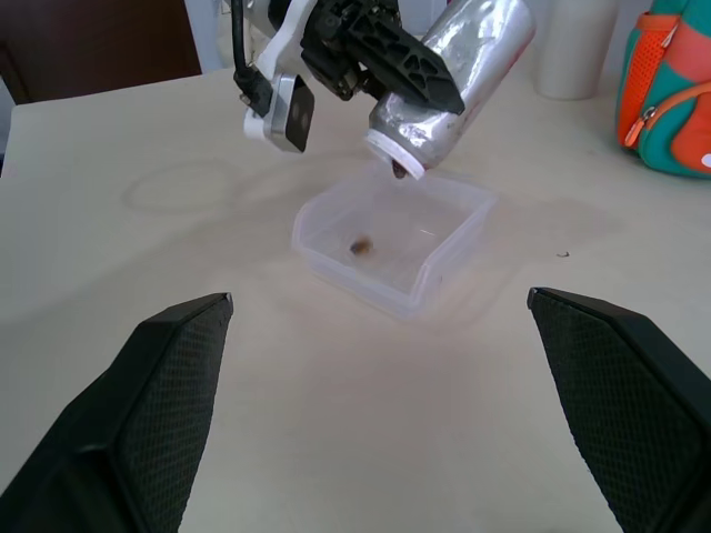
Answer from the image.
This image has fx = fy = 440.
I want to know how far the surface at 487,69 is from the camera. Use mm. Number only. 248
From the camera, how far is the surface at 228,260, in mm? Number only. 327
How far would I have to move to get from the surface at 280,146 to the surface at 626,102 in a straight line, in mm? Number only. 337
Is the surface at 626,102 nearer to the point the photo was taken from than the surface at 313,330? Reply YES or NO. NO
